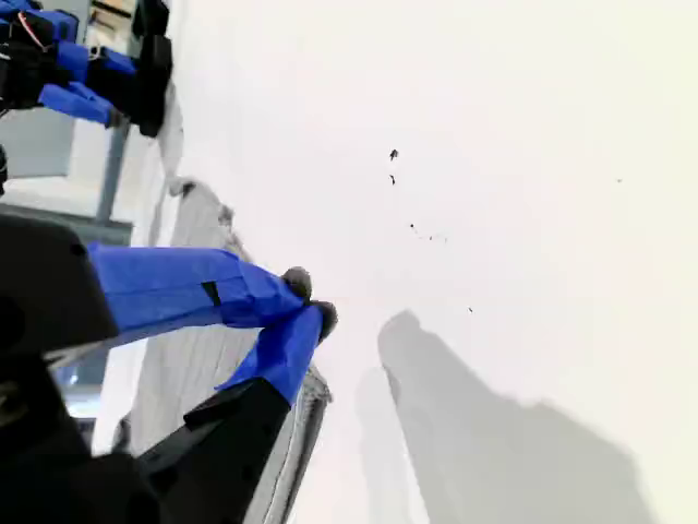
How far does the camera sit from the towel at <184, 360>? 34 centimeters
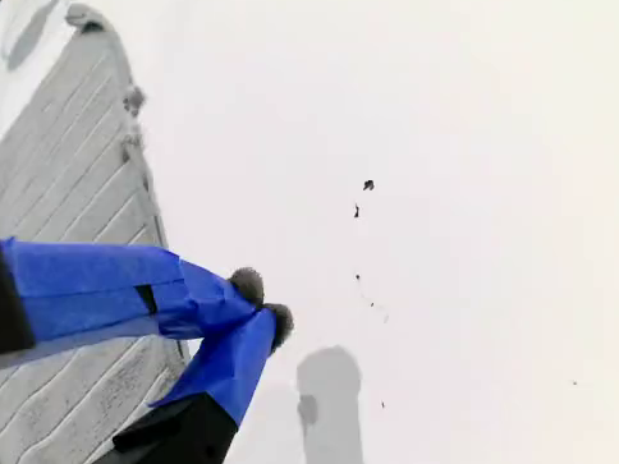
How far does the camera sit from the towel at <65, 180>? 32 centimeters
